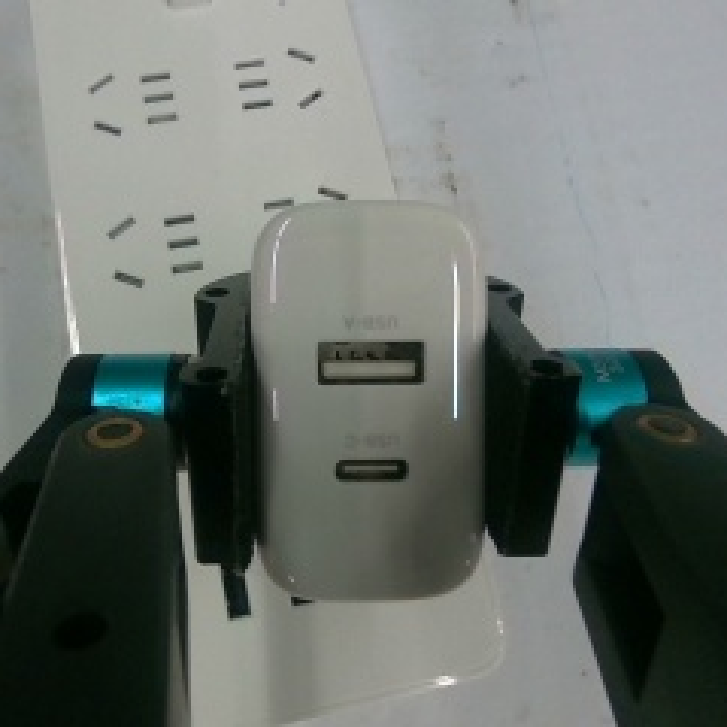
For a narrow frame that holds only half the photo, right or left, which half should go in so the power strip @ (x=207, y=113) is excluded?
right
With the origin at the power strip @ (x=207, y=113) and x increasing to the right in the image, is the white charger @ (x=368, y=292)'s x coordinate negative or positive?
positive
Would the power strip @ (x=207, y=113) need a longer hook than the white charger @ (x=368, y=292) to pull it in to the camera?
yes
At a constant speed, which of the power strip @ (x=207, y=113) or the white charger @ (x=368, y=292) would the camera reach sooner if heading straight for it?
the white charger
